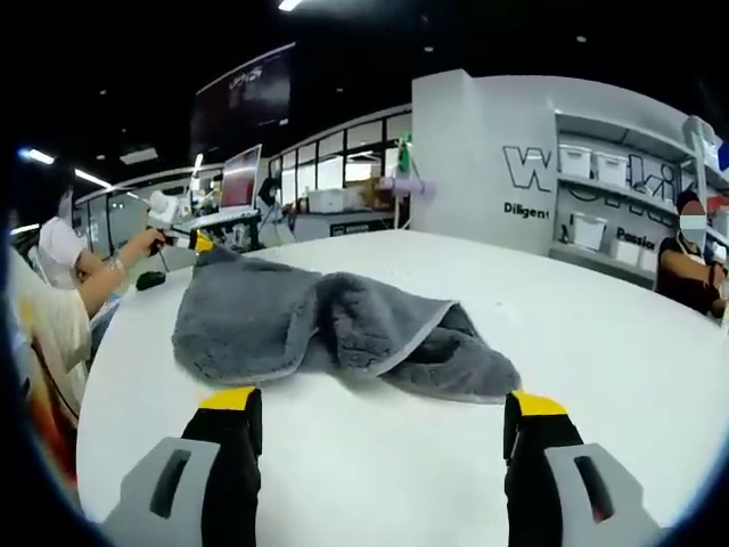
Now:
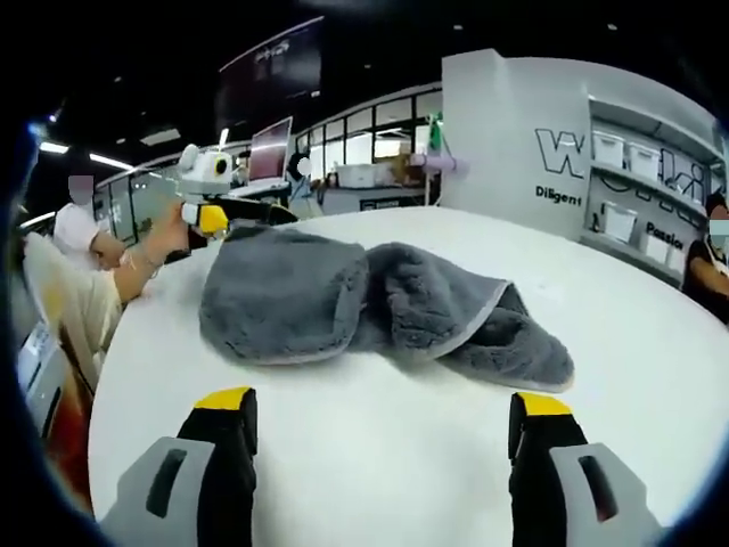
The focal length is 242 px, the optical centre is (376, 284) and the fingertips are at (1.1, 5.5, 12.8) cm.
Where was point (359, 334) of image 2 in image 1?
[309, 356]
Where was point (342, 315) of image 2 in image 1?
[292, 339]
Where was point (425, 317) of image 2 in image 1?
[364, 339]
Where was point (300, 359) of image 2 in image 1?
[257, 379]
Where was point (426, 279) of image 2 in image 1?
[367, 305]
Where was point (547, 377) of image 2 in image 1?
[490, 390]
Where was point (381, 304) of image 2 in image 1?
[329, 328]
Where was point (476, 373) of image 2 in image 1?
[416, 388]
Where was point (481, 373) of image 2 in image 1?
[420, 388]
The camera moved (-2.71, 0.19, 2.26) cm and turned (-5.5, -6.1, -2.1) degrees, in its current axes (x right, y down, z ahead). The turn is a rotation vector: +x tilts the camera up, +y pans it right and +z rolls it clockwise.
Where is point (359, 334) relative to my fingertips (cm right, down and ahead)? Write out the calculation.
In image 1: (309, 356)
Lens distortion: too large to triangulate
Depth by eye ≈ 21.8 cm
Right of the camera = (x - centre x) × depth / focal length = (359 - 376) × 21.8 / 242 = -1.5 cm
Down from the camera = (y - centre y) × depth / focal length = (334 - 284) × 21.8 / 242 = 4.5 cm
Offset = (right, down, depth) - fingertips = (-1.5, 4.5, 21.8) - (1.1, 5.5, 12.8) = (-2.6, -1.0, 9.0) cm
Is that point where the fingertips would close? no
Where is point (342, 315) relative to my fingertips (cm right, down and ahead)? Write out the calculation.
In image 1: (292, 339)
Lens distortion: too large to triangulate
Depth by eye ≈ 19.5 cm
Right of the camera = (x - centre x) × depth / focal length = (342 - 376) × 19.5 / 242 = -2.7 cm
Down from the camera = (y - centre y) × depth / focal length = (315 - 284) × 19.5 / 242 = 2.5 cm
Offset = (right, down, depth) - fingertips = (-2.7, 2.5, 19.5) - (1.1, 5.5, 12.8) = (-3.8, -3.0, 6.7) cm
Is that point where the fingertips would close? no
